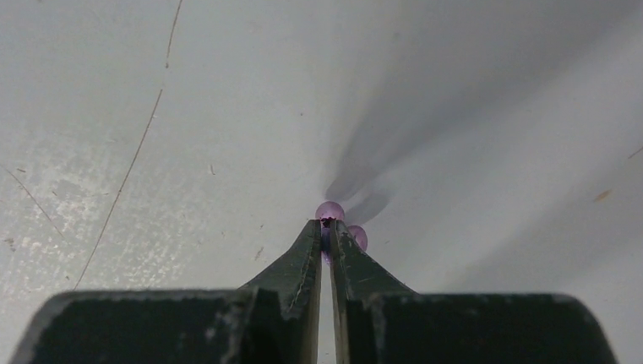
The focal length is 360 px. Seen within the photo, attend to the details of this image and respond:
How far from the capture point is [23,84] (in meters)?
0.120

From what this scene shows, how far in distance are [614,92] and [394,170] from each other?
3.84 inches

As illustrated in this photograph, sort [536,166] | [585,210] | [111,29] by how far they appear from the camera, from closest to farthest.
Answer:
[111,29] → [536,166] → [585,210]

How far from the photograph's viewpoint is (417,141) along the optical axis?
0.152m

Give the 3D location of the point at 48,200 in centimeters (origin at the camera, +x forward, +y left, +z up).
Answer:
(14.6, 11.0, -0.7)

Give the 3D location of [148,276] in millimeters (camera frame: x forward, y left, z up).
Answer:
(178, 85, -46)

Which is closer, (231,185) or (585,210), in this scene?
(231,185)

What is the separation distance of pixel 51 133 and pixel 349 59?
4.32 inches

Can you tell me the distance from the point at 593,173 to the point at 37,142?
24.1 centimetres

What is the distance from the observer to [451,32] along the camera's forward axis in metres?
0.127

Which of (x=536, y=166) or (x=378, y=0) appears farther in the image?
(x=536, y=166)

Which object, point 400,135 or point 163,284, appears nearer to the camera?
point 400,135

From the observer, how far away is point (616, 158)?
0.562 ft

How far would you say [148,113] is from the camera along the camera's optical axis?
0.131 meters

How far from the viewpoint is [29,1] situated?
0.350ft

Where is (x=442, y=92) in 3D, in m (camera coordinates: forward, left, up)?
(0.140, -0.047, 0.035)

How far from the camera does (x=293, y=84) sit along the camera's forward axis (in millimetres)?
131

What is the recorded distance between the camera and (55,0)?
0.352ft

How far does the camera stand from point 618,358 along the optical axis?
0.306m

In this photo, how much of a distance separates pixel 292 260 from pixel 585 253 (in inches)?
7.96

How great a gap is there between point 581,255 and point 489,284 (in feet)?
0.186

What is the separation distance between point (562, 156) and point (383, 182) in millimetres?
86

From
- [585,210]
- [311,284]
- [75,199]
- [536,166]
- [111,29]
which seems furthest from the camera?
[585,210]
